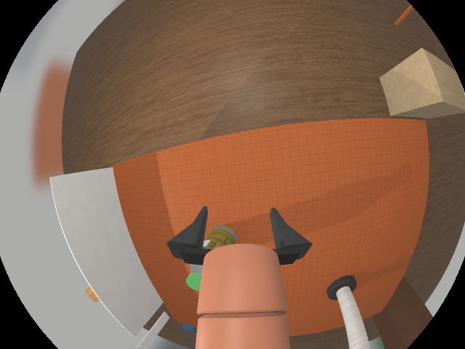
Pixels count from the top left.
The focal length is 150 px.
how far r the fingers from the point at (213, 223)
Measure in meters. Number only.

0.188

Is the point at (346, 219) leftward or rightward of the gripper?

right

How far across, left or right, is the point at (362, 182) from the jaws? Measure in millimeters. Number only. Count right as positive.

+262

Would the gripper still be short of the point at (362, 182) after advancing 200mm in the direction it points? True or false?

false

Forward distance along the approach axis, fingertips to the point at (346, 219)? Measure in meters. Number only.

0.054

